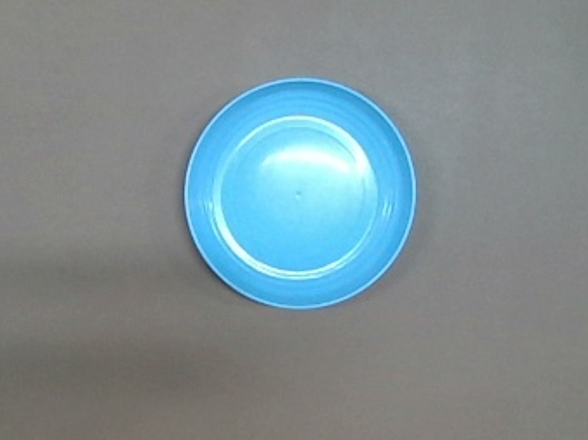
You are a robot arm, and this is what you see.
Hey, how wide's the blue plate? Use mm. 196mm
